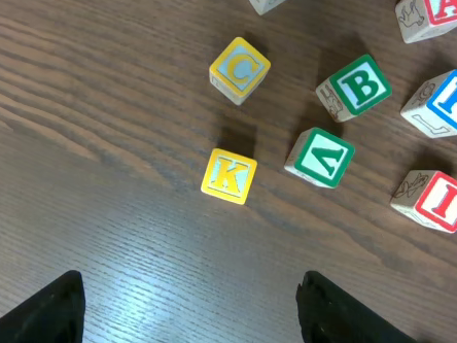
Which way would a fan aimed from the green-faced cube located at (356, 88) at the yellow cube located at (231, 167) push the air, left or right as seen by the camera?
left
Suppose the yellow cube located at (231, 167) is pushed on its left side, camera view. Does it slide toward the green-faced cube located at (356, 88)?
yes
